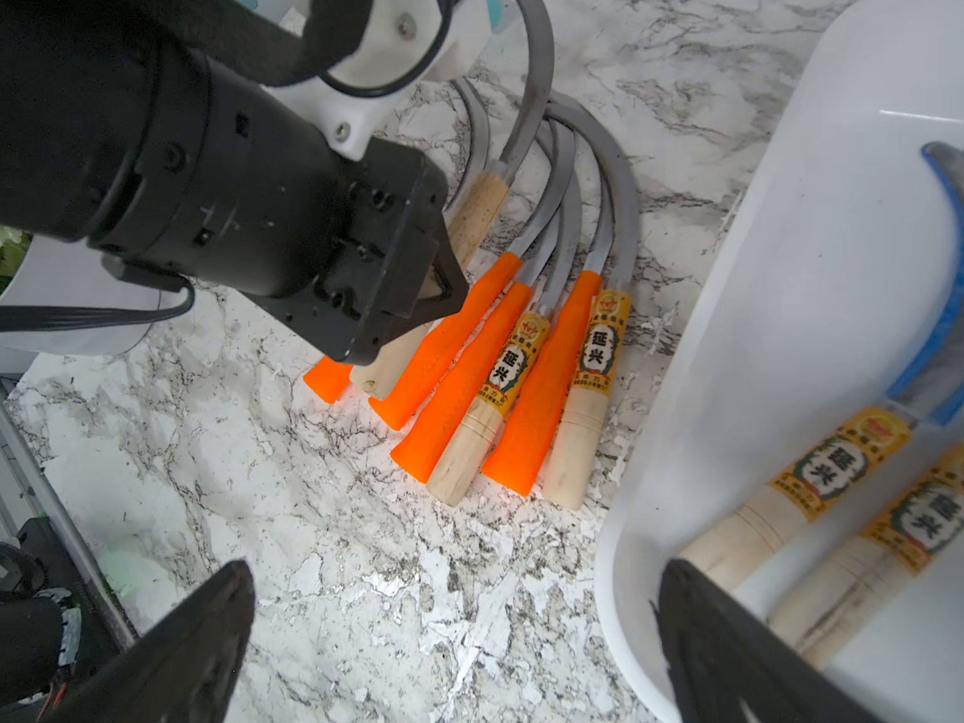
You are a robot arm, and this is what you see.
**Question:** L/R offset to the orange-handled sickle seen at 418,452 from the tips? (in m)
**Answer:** 0.018 to the left

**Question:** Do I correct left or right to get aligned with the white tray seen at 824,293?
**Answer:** right

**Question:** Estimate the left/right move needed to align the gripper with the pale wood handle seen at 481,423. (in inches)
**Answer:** 0.9 to the right

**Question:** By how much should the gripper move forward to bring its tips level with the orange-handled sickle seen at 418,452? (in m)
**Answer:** 0.155

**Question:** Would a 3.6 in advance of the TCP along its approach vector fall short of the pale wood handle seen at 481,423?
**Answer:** Yes

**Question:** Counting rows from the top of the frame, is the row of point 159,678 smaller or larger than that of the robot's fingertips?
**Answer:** Larger

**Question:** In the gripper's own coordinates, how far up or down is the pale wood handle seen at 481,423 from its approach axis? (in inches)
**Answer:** 2.7 down

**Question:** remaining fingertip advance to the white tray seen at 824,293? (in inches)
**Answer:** 6.7

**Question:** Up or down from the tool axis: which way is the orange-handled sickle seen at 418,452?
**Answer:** down

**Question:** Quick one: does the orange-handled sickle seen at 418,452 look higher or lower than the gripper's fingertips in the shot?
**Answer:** Higher

